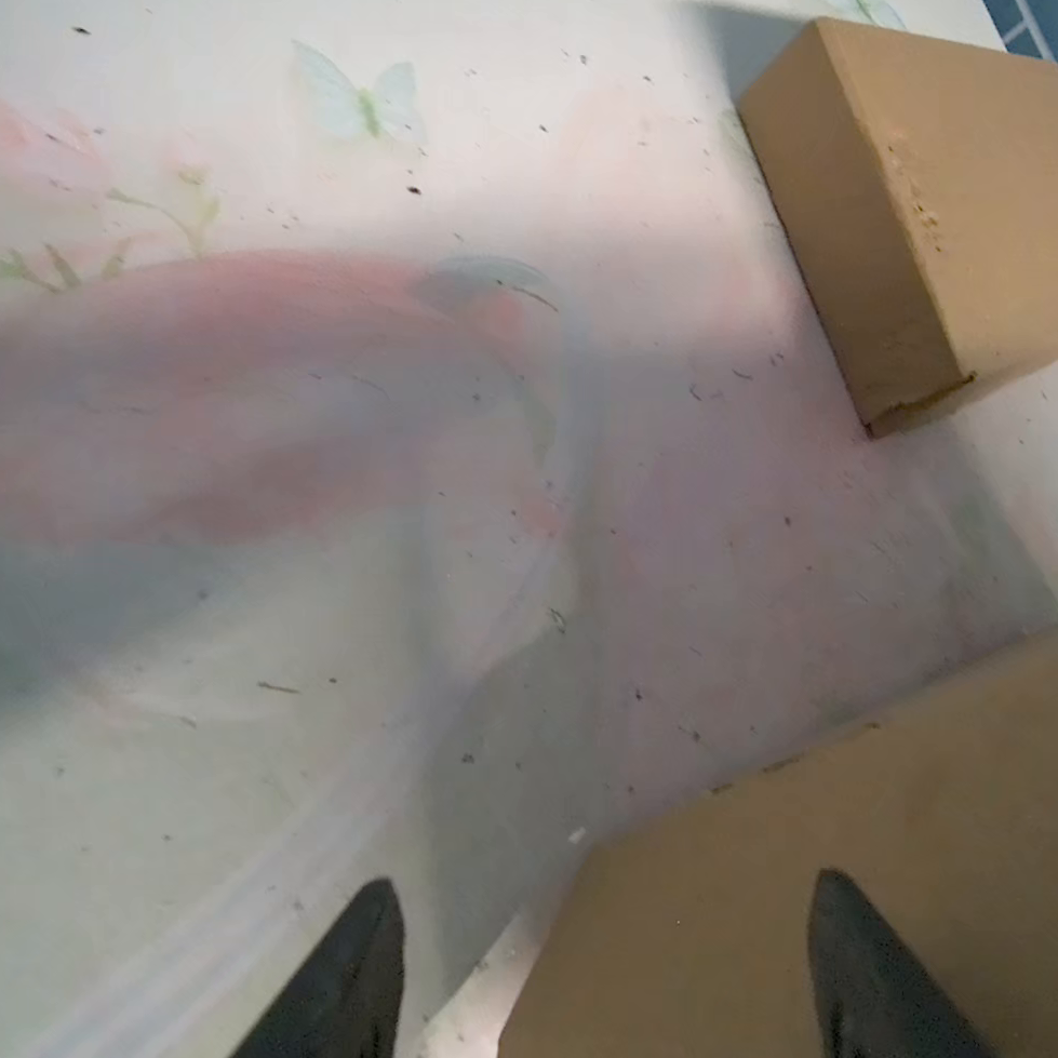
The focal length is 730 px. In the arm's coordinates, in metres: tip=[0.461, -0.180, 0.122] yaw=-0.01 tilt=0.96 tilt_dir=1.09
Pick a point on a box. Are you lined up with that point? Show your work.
Box: pixel (941, 186)
Where the gripper would land if lowered vertically: (346, 848)
Error right in the picture ≈ 0.230 m
Error up in the picture ≈ 0.256 m
Picture right, in the arm's axes = (cos(yaw), sin(yaw)) = (cos(-0.01), sin(-0.01)) = (1.000, -0.010)
Picture up, in the arm's axes = (-sin(yaw), cos(yaw)) = (0.010, 1.000)
Move = error right × picture right + error up × picture up = 0.230 × (1.000, -0.010) + 0.256 × (0.010, 1.000) = (0.233, 0.254) m
Goal = tip + move = (0.461, -0.180) + (0.233, 0.254) = (0.694, 0.074) m
Length of the move = √(0.233² + 0.254²) = 0.345 m
Lined up (within 0.02 m)? 0.345 ≥ 0.02, so no
